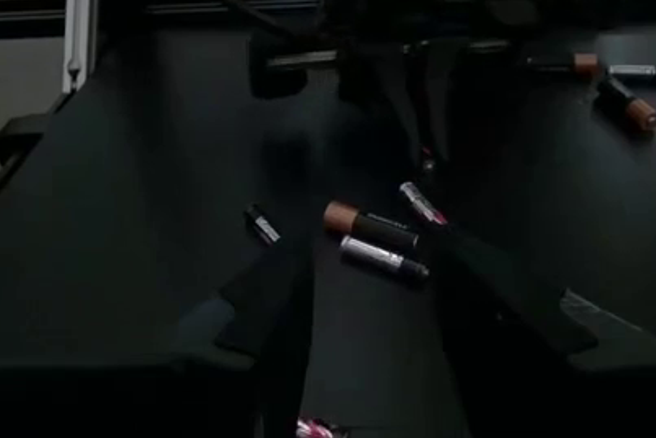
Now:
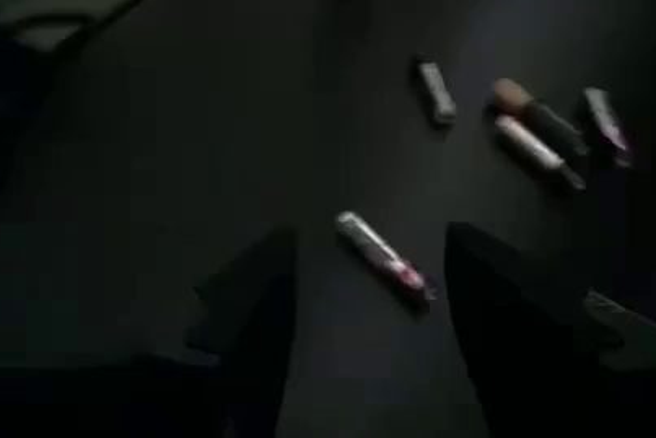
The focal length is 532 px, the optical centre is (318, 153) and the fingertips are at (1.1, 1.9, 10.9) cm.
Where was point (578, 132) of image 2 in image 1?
[405, 226]
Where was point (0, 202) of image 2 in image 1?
out of view
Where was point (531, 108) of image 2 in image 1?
[359, 220]
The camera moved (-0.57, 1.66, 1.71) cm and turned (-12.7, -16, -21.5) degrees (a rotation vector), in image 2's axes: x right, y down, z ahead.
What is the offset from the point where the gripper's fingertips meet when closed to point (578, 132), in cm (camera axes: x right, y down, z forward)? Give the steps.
Same point in image 1: (405, 226)
Lens distortion: small
Corrected for the turn = (405, 226) rotated by (12.7, 16, 21.5) degrees = (550, 169)
Parallax in y = 169 − 132 = 37 px
Pixels from centre = 169 − 153 = 16 px
Depth = (focal length × move down − pixels from centre × move ahead) ÷ parallax = (532 × 1.66 − 16 × 1.71) ÷ 37 = (883.12 − 27.36) ÷ 37 = 855.76 ÷ 37 = 23.1 cm
Right of the camera = (x − centre x) × depth ÷ focal length = (578 − 318) × 23.1 ÷ 532 = 11.3 cm
Down from the camera = (y − centre y) × depth ÷ focal length = (132 − 153) × 23.1 ÷ 532 = -0.9 cm
Offset = (right, down, depth) − fingertips = (11.3, -0.9, 23.1) − (1.1, 1.9, 10.9) = (10.2, -2.8, 12.2) cm
Is that point where the fingertips would close? no
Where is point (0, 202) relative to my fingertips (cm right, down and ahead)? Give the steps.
Same point in image 1: out of view, so can't triangulate
Estimated depth ≈ 21.4 cm
Right of the camera = (x − centre x) × depth ÷ focal length = (0 − 318) × 21.4 ÷ 532 = -12.8 cm
Down from the camera = (y − centre y) × depth ÷ focal length = (202 − 153) × 21.4 ÷ 532 = 2.0 cm
Offset = (right, down, depth) − fingertips = (-12.8, 2.0, 21.4) − (1.1, 1.9, 10.9) = (-13.9, 0.1, 10.5) cm
Is that point where the fingertips would close? no
